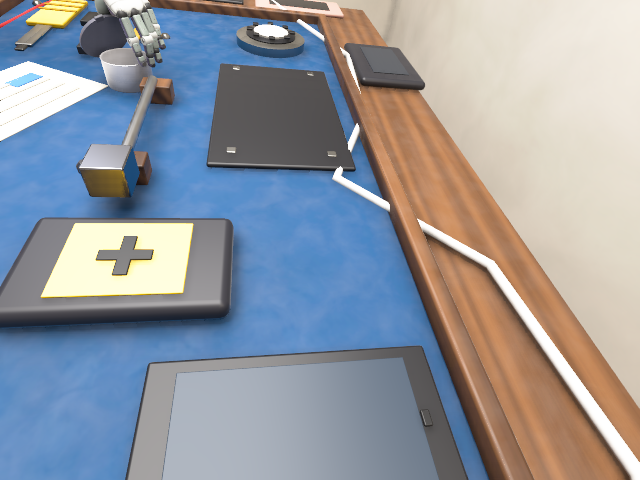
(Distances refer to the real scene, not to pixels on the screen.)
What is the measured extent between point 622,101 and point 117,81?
1121mm

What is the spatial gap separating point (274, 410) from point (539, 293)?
40.9 centimetres

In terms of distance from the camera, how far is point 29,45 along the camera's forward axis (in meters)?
0.821

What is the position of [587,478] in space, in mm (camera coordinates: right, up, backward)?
(266, -237, -360)

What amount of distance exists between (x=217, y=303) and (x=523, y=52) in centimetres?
126.6

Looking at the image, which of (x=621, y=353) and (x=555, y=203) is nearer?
(x=621, y=353)

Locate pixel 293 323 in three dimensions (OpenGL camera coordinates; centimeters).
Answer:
(-3.1, -9.9, -42.7)

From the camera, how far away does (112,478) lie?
0.996ft

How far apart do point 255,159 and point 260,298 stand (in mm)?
280

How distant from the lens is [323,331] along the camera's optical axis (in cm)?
42.5

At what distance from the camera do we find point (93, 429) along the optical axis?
1.070ft

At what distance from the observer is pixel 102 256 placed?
41.3 cm

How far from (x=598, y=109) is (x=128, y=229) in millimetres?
1088

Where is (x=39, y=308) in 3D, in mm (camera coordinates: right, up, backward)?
(-285, -70, -367)

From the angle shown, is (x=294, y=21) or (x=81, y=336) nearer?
(x=81, y=336)

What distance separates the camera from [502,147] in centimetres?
125.4

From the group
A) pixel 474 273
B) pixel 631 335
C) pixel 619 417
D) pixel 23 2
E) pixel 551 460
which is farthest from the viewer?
pixel 23 2

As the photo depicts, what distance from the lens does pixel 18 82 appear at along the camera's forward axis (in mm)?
706

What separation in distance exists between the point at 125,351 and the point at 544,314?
0.525 m

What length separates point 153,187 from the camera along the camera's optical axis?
55.7 centimetres

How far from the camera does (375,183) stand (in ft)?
2.099

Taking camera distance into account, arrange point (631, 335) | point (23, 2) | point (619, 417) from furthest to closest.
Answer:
point (23, 2) → point (631, 335) → point (619, 417)

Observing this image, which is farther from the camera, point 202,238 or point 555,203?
point 555,203
